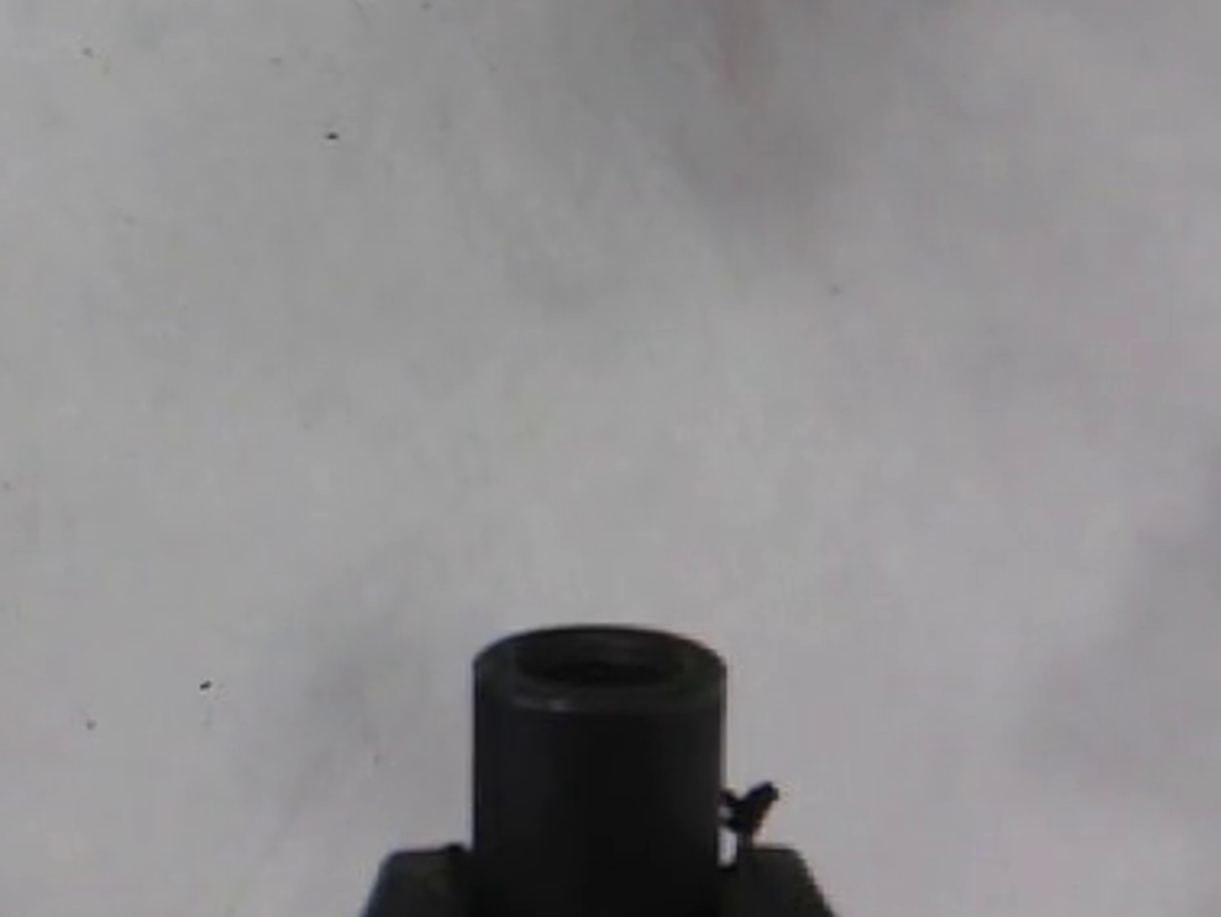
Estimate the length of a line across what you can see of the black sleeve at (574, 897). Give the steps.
Actual size ≈ 1.7 cm
Edges: (469, 897), (718, 897)
Size in the image = 718 − 469 = 249 px
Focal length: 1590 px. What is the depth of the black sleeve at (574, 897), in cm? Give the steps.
Depth = focal length × actual size / size in the image = 1590 × 1.7 / 249 = 10.9 cm
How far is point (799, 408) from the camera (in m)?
0.294
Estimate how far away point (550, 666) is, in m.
0.116
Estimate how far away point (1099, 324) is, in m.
0.287
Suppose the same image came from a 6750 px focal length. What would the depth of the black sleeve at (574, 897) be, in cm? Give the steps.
Depth = focal length × actual size / size in the image = 6750 × 1.7 / 249 = 46.1 cm
